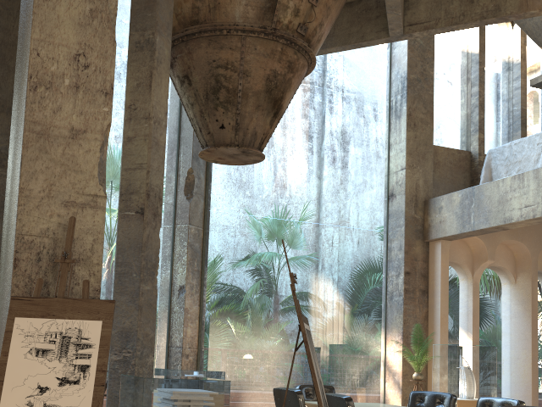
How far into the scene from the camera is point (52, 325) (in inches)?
184

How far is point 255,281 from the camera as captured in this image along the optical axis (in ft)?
171

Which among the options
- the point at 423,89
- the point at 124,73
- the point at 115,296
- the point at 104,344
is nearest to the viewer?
the point at 104,344

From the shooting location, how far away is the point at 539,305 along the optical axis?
56.6 m

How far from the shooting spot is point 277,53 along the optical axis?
8.83 metres

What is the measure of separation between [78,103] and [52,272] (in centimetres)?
126

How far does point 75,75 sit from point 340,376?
153 ft

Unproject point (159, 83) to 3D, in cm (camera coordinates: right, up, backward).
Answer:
(-109, 117, -736)

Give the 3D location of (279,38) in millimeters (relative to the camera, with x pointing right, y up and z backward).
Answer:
(93, 1879, -8770)

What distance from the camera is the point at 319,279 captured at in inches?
2167

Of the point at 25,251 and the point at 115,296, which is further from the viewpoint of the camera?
the point at 115,296

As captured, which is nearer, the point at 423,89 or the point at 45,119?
the point at 45,119

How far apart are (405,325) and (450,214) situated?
1.98 meters

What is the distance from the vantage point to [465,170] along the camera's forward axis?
1371 centimetres

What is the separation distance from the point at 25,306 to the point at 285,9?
205 inches

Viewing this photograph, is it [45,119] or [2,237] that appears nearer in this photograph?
[45,119]

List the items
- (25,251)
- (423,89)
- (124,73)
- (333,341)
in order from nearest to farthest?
(25,251), (423,89), (124,73), (333,341)

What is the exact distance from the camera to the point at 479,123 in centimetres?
1375

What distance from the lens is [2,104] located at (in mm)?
8668

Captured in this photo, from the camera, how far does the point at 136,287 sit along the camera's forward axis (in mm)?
6859

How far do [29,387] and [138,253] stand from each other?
2.55 metres

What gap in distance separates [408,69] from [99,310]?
387 inches

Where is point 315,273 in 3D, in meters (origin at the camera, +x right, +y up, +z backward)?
(3.25, -5.16, -54.72)
